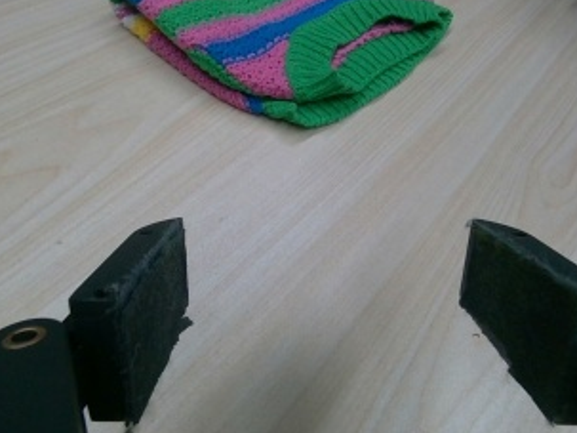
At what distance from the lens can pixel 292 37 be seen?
0.209 metres

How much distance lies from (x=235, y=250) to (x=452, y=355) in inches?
3.43

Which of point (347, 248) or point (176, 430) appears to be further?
point (347, 248)

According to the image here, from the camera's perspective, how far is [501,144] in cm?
20.6

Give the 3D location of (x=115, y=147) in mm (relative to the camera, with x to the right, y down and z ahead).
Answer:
(-76, -30, 180)

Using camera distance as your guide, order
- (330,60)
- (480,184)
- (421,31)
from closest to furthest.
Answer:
1. (480,184)
2. (330,60)
3. (421,31)

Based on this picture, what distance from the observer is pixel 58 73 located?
0.663 ft

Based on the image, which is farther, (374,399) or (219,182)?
(219,182)

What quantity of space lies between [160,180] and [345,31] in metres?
0.132

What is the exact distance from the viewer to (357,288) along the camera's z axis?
15.5cm

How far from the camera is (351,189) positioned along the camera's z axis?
0.181 meters

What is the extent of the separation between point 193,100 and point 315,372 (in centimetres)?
13.8

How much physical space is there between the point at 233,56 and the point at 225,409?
148 mm

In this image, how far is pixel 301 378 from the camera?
0.136 m

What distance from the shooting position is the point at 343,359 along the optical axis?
140mm

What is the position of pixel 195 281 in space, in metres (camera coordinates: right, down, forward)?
(-0.034, 0.024, 0.150)

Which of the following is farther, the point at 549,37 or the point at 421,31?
the point at 549,37

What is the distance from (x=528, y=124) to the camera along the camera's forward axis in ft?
0.708

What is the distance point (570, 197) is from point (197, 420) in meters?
0.187

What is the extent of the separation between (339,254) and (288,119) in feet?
0.229

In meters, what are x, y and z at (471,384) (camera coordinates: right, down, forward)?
(0.062, 0.057, 0.140)

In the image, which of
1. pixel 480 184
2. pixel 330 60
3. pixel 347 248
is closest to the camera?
pixel 347 248

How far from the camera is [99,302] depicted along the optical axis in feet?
0.215
